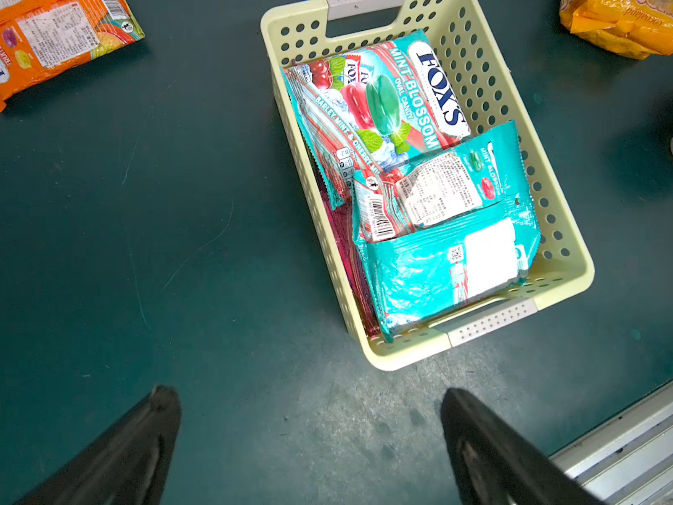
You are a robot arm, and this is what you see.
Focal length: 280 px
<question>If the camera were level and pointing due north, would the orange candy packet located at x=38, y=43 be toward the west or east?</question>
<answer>west</answer>
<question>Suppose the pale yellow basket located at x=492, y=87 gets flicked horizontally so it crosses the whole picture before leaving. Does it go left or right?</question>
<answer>left</answer>
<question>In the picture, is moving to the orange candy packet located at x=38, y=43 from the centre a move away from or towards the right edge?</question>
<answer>away from</answer>
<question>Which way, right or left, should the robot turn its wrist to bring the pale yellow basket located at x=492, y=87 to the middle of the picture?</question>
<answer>right</answer>
